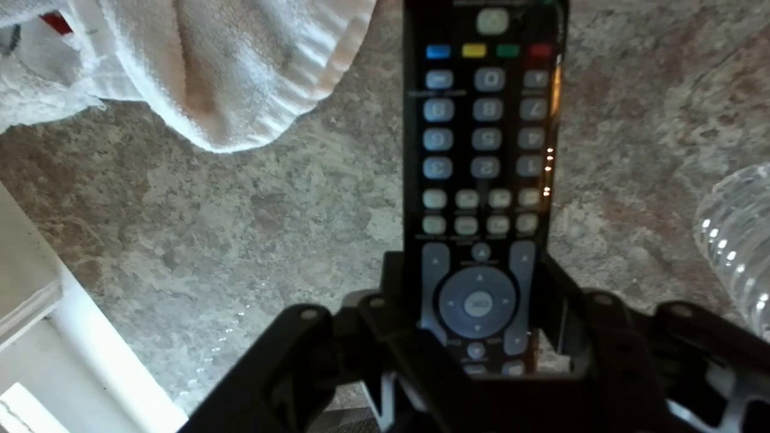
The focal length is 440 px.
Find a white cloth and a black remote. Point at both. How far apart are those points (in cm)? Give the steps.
White cloth: pixel (231, 64), depth ≈ 20.2 cm
Black remote: pixel (482, 46), depth ≈ 12.9 cm
Gap in the image plane ≈ 10.2 cm
Depth gap = 20.2 − 12.9 = 7.3 cm
Total distance = √(gap in the image plane² + depth gap²) = √(10.2² + 7.3²) = 12.5 cm
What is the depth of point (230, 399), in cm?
8.7
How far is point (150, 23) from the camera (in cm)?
19.0
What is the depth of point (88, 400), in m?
0.48
